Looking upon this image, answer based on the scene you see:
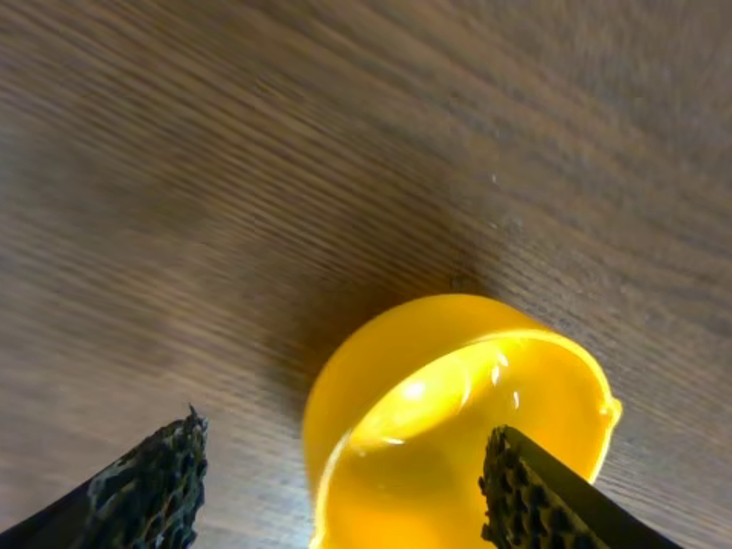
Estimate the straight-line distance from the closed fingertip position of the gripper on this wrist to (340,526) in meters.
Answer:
0.023

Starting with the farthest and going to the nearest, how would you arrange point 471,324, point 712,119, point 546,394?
1. point 712,119
2. point 546,394
3. point 471,324

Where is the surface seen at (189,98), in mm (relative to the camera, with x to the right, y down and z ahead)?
(-36, -36, 99)

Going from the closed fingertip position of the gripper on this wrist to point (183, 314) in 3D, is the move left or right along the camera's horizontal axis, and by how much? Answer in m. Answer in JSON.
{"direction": "left", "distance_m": 0.036}

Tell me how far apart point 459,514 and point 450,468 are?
0.011 metres

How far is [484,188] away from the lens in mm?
121

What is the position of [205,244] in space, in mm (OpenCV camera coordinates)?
(-35, -6, 106)

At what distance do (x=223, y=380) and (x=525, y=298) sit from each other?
0.079m

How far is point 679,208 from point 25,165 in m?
0.160

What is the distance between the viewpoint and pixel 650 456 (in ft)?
0.509

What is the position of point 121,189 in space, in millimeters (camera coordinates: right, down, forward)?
(-50, -17, 99)

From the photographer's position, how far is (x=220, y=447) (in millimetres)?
116

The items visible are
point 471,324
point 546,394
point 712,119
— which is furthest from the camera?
point 712,119

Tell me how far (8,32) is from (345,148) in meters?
0.067

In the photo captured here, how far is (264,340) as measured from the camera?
11.4 cm

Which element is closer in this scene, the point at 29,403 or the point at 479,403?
the point at 29,403

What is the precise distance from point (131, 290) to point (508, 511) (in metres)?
0.087

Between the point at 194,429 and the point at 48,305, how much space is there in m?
0.042

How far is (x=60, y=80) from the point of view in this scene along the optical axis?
0.302 ft

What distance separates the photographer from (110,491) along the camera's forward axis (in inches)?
2.54

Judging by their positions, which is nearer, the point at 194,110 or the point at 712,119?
the point at 194,110

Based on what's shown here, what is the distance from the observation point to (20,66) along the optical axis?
0.090 metres

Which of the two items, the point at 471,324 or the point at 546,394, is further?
the point at 546,394

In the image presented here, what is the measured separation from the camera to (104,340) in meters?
0.104

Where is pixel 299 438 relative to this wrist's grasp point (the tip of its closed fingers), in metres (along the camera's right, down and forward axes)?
(-0.013, 0.006, 0.026)

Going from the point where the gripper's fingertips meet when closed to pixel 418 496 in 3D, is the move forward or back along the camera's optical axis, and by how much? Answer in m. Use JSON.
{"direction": "forward", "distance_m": 0.028}

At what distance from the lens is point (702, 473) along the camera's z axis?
0.163 meters
